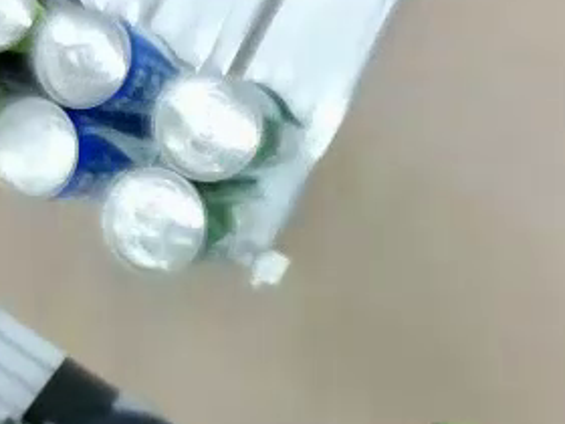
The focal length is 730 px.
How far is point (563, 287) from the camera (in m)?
0.429
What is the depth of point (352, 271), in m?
0.462
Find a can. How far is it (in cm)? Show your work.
Location: (45, 150)
Edges: (42, 196), (80, 113)
Span in the image = √((80 − 42)² + (196 − 113)²) = 91 px
Physical span ≈ 4.5 cm
Distance from the camera = focal length × physical span / span in the image = 730 × 4.5 / 91 = 36.1 cm
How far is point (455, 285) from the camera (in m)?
0.446
